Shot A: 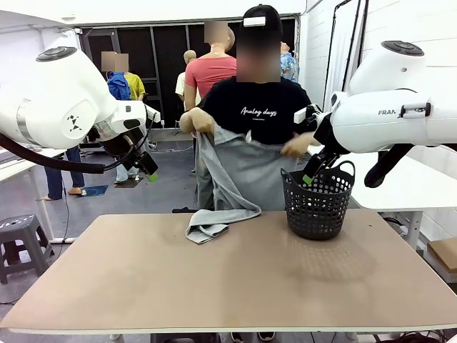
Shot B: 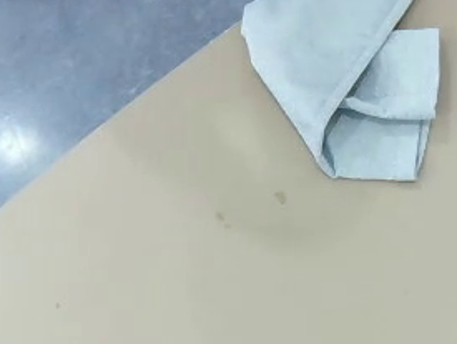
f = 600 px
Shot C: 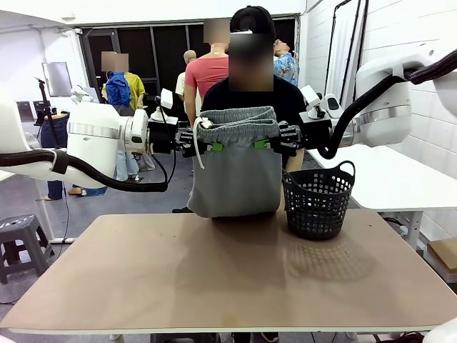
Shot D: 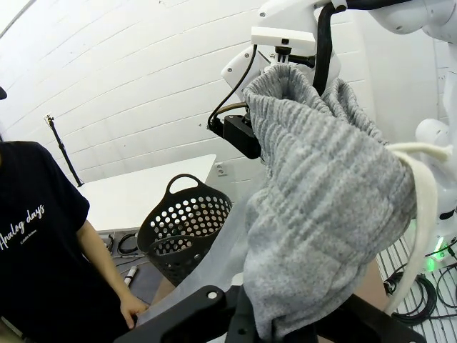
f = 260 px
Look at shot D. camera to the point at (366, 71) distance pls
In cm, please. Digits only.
144.0

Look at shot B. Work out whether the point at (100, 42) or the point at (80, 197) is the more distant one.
point at (100, 42)

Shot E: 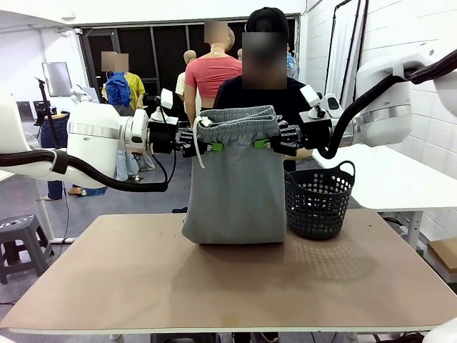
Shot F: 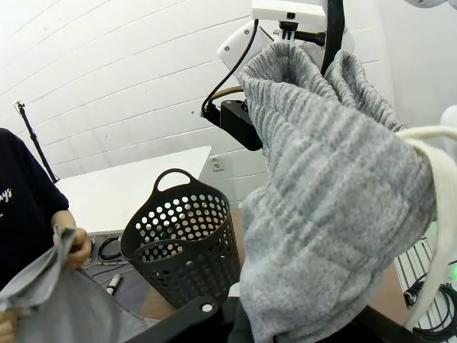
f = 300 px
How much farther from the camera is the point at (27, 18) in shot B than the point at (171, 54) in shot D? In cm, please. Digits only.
41.1

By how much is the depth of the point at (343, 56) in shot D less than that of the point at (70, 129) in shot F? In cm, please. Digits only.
56.1

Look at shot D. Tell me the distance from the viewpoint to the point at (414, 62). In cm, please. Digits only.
132.2

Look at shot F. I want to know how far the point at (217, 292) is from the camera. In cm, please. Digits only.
59.1

